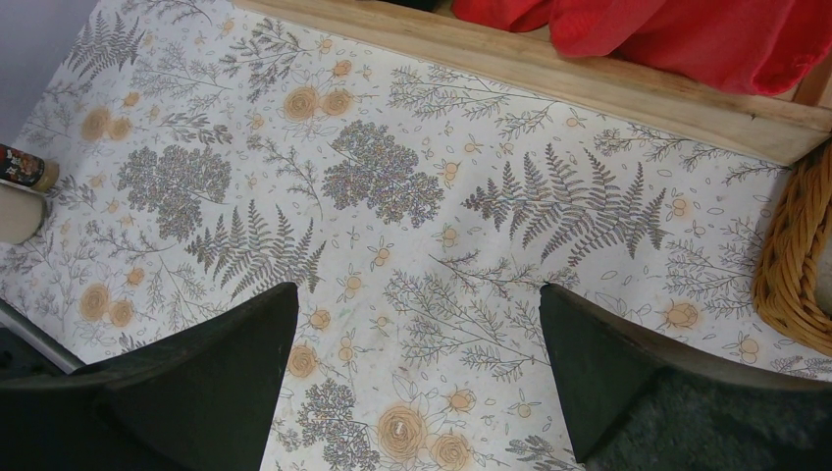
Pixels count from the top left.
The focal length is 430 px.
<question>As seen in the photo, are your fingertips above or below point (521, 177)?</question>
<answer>below</answer>
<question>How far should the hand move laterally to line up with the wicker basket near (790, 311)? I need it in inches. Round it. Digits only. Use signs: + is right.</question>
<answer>8</answer>
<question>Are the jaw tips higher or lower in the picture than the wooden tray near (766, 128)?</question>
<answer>lower</answer>
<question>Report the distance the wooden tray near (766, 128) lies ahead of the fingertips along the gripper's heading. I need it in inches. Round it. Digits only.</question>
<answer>6</answer>
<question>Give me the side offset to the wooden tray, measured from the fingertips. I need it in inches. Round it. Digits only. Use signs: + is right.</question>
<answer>9</answer>
